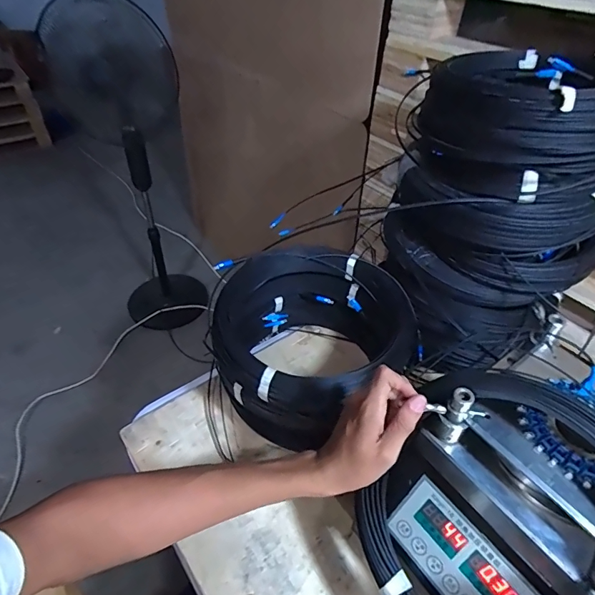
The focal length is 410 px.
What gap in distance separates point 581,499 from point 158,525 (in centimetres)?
38.1

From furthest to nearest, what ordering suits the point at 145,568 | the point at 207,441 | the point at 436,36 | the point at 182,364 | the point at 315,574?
the point at 182,364
the point at 145,568
the point at 436,36
the point at 207,441
the point at 315,574

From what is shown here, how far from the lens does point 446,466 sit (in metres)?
0.451

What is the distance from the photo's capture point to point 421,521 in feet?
1.513

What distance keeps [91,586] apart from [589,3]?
69.19 inches

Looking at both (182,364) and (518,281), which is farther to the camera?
(182,364)

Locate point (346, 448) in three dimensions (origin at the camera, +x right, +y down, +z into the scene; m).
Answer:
(0.049, 0.152, 0.416)

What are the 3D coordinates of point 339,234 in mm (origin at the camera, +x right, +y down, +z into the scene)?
(129, -195, 1278)

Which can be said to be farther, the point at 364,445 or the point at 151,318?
the point at 151,318

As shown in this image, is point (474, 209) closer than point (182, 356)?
Yes

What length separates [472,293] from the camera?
676mm

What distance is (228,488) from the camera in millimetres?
410

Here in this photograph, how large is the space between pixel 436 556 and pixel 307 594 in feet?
0.628

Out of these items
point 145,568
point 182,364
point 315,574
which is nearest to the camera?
point 315,574

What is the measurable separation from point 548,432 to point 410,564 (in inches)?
8.49

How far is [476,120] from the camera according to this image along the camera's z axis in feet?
1.876

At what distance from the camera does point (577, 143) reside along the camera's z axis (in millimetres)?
536

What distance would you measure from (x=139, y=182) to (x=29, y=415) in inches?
39.25

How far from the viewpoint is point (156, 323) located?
1927mm

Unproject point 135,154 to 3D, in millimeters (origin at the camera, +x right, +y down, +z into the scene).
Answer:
(-546, -481, 1397)

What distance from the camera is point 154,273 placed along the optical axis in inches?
84.48

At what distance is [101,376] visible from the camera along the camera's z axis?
5.615ft

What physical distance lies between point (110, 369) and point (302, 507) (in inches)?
53.53
